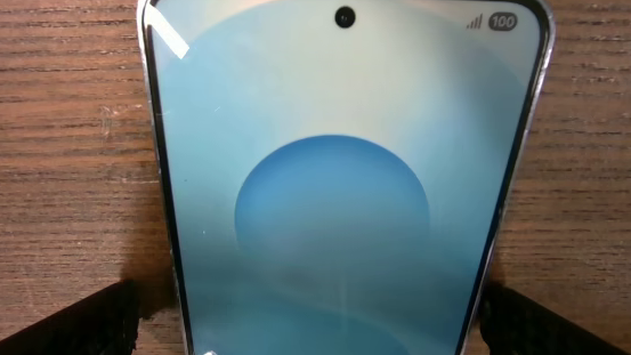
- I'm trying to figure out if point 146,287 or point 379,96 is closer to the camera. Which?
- Point 379,96.
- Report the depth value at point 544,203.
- 8.9 centimeters.
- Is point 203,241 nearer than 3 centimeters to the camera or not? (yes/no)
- No.
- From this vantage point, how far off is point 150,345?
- 10.8 centimeters.
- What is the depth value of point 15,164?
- 8.5 centimeters.
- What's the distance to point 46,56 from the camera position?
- 7.5 centimeters.
